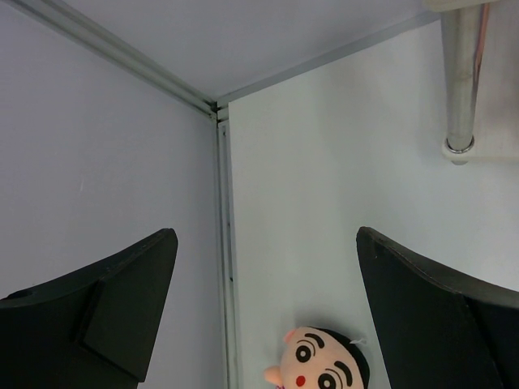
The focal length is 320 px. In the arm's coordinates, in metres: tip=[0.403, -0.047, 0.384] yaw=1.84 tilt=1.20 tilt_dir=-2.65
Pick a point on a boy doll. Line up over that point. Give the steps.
Boy doll: at (319, 368)
Going straight down, the gripper lands at: (394, 266)
Gap right in the image ≈ -0.088 m
Gap up in the image ≈ -0.125 m
Image right, in the arm's axes = (cos(yaw), sin(yaw)) = (cos(1.84), sin(1.84)) = (-0.266, 0.964)
Image up, in the arm's axes = (-sin(yaw), cos(yaw)) = (-0.964, -0.266)
Move = gap right * image right + gap up * image up = -0.088 * (-0.266, 0.964) + (-0.125) * (-0.964, -0.266) = (0.144, -0.052) m
Target = tip + move = (0.403, -0.047) + (0.144, -0.052) = (0.547, -0.099) m
Distance to move = sqrt(0.144^2 + (-0.052)^2) = 0.153 m
Lined up before moving (within 0.02 m)? 0.153 >= 0.02, so no
